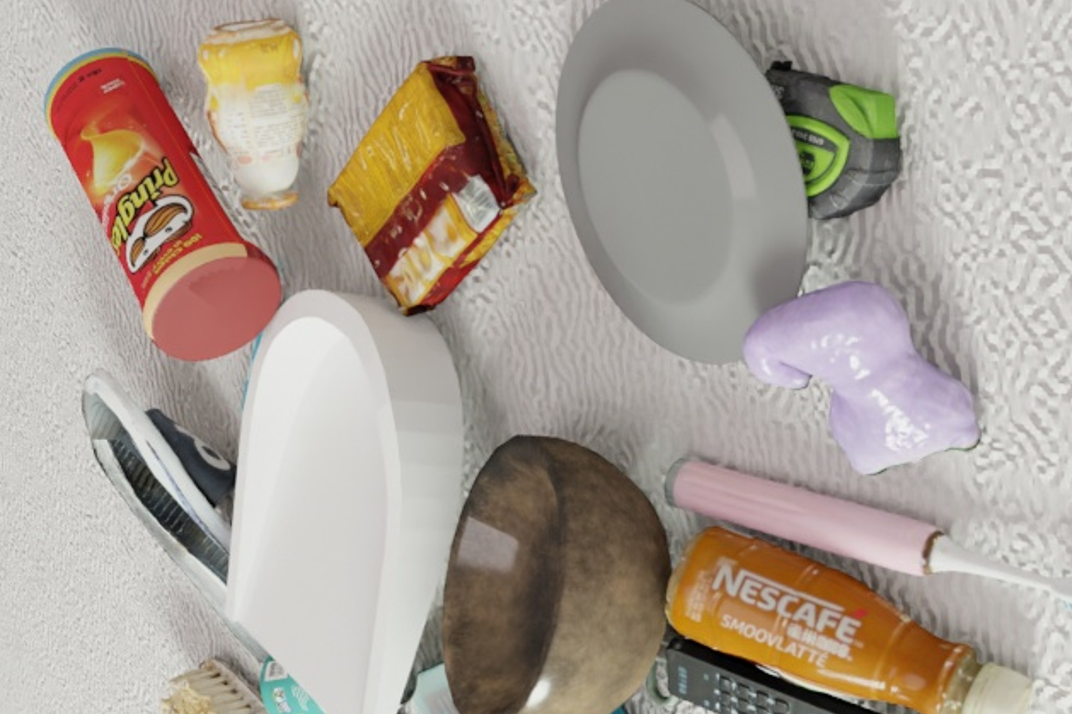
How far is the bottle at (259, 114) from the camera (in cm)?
93.9
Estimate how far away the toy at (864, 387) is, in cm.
68.7
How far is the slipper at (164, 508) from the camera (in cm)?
114.5
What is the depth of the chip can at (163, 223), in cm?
99.1
